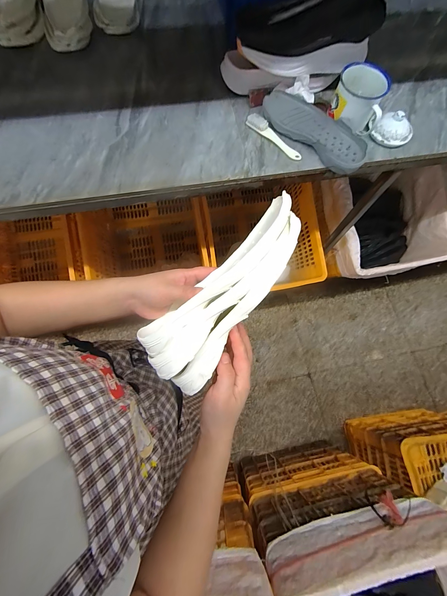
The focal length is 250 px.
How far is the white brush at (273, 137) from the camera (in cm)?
57.8
